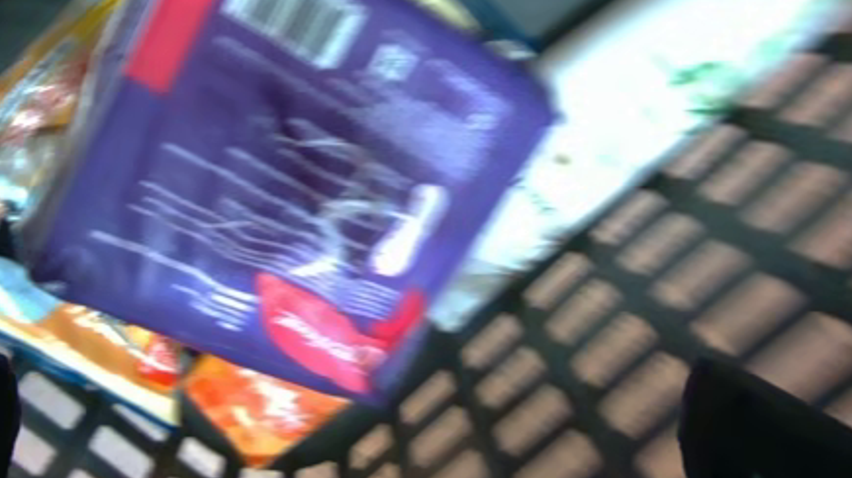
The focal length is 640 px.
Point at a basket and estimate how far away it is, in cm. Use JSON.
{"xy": [770, 261], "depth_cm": 18.7}
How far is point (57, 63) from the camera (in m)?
0.216
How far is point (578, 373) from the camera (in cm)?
21.5
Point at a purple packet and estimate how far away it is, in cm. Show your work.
Pixel: (312, 132)
Opposite edges: (102, 62), (452, 271)
Apparent span = sqrt((452 - 102)^2 + (271 - 62)^2) = 408 px
Physical span: about 11.9 cm
Distance from the camera = focal length * physical span / apparent span = 640 * 11.9 / 408 = 18.7 cm
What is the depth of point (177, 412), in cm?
25.6
